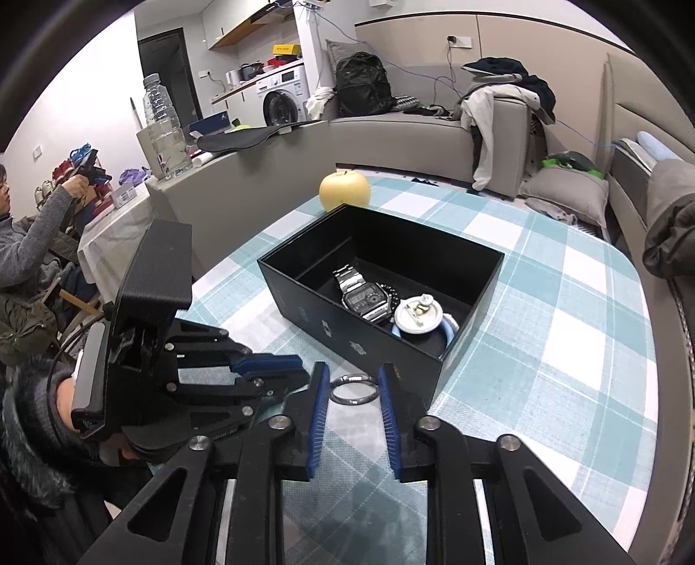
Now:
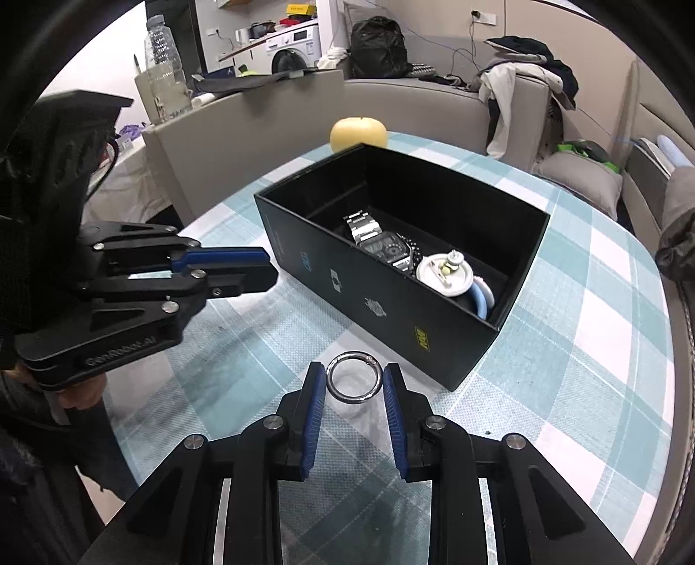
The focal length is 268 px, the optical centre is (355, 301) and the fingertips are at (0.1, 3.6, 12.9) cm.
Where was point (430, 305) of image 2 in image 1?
[398, 348]
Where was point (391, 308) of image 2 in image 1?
[369, 349]
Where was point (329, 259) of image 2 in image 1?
[321, 313]
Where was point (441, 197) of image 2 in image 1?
[415, 248]
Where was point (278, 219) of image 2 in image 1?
[278, 280]
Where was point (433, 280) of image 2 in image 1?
[408, 320]
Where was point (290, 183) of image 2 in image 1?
[285, 247]
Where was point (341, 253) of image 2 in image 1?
[329, 309]
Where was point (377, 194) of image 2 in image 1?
[361, 247]
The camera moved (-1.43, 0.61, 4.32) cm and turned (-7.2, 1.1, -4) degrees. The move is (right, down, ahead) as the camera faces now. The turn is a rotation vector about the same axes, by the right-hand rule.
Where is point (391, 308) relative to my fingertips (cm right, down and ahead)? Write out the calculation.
Same point in image 1: (369, 349)
Lens distortion: small
Without the rotation = (369, 349) rotated by (7.2, -1.1, 4) degrees = (362, 315)
Parallax in x = 362 - 391 = -29 px
Pixels from centre = 362 - 355 = 7 px
Depth = (focal length × move right - pixels from centre × move ahead) / parallax = (268 × (-1.43) - 7 × 4.32) / (-29) = (-383.24 - 30.24) / (-29) = -413.48 / (-29) = 14.3 cm
Right of the camera = (x - centre x) × depth / focal length = (391 - 355) × 14.3 / 268 = 1.9 cm
Down from the camera = (y - centre y) × depth / focal length = (308 - 301) × 14.3 / 268 = 0.4 cm
Offset = (right, down, depth) - fingertips = (1.9, 0.4, 14.3) - (0.1, 3.6, 12.9) = (1.8, -3.2, 1.4) cm
Is that point where the fingertips would close? no
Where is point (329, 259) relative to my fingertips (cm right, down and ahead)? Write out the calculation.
Same point in image 1: (321, 313)
Lens distortion: small
Without the rotation = (321, 313) rotated by (7.2, -1.1, 4) degrees = (316, 277)
Parallax in y = 277 - 259 = 18 px
Pixels from centre = 277 - 301 = -24 px
Depth = (focal length × move down - pixels from centre × move ahead) / parallax = (268 × 0.61 - (-24) × 4.32) / 18 = (163.48 - (-103.68)) / 18 = 267.16 / 18 = 14.8 cm
Right of the camera = (x - centre x) × depth / focal length = (329 - 355) × 14.8 / 268 = -1.4 cm
Down from the camera = (y - centre y) × depth / focal length = (259 - 301) × 14.8 / 268 = -2.3 cm
Offset = (right, down, depth) - fingertips = (-1.4, -2.3, 14.8) - (0.1, 3.6, 12.9) = (-1.5, -5.9, 1.9) cm
Is that point where the fingertips would close? no
